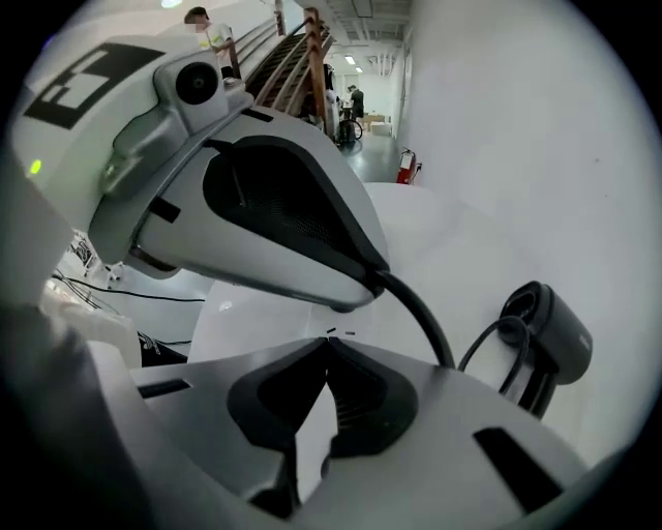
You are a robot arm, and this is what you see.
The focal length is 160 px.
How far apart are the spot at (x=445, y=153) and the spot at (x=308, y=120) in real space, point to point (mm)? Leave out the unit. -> 1601
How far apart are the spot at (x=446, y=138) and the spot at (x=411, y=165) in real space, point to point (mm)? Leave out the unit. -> 751
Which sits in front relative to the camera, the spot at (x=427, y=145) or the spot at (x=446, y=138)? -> spot at (x=446, y=138)
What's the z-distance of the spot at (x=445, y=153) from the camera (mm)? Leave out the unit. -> 705
